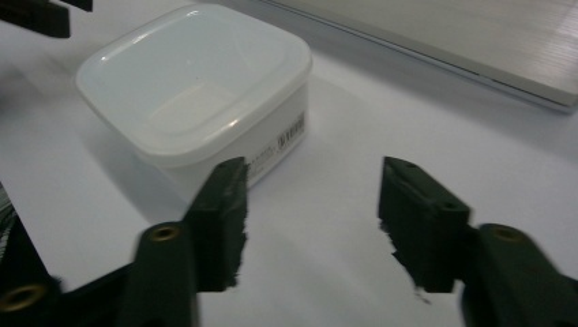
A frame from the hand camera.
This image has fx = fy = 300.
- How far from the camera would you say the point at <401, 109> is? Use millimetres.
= 224
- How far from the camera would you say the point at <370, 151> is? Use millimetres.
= 204
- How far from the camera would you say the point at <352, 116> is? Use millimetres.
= 224
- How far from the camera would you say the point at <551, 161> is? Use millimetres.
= 185
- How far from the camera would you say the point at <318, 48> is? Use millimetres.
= 280
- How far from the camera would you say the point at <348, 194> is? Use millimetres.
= 187
